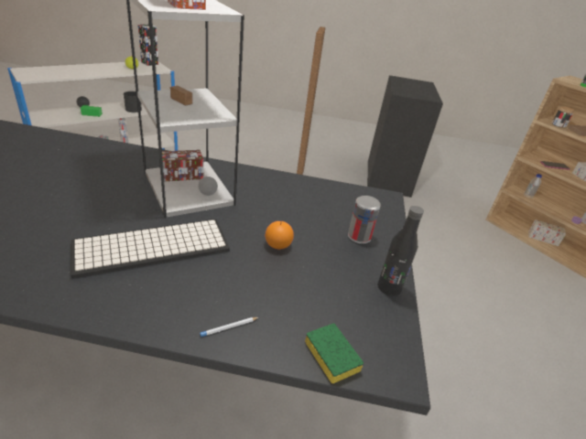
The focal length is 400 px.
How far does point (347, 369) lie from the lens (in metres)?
0.76

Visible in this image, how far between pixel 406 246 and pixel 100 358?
1.22 meters

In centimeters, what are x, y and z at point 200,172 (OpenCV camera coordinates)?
(-28.7, -14.7, 126.1)

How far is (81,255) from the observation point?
3.062 feet

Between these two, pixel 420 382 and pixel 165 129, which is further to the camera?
pixel 165 129

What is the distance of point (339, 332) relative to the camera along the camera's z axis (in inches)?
32.52

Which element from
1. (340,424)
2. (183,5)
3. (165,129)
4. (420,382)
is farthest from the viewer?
(340,424)

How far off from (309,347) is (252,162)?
2.21m

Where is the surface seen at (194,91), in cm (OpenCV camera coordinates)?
(-29.0, -37.7, 119.4)

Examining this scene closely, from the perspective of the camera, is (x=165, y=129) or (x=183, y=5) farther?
(x=165, y=129)

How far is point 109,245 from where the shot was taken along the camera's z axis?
3.206ft

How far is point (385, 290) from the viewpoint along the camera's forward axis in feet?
3.18

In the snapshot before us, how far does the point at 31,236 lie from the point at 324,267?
726 millimetres

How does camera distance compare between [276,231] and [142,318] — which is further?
[276,231]

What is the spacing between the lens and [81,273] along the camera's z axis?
0.90 metres

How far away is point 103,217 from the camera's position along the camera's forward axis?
108.7 cm

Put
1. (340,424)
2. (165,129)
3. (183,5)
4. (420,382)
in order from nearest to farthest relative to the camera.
(420,382) < (183,5) < (165,129) < (340,424)

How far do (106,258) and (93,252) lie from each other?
3.8 centimetres

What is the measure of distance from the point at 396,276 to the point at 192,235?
0.52 m

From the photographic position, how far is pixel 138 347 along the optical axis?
784mm

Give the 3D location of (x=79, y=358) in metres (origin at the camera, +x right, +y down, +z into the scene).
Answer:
(-0.785, 0.509, 1.486)

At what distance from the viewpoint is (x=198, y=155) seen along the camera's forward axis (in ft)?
4.12

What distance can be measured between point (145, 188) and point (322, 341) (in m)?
0.74
